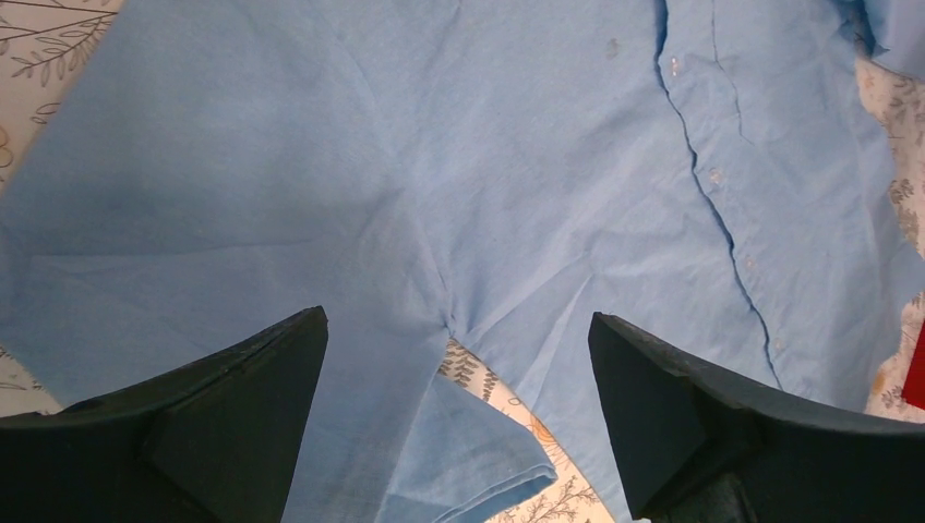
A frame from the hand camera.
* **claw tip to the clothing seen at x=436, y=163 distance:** 12.4cm
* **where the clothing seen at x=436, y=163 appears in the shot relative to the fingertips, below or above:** above
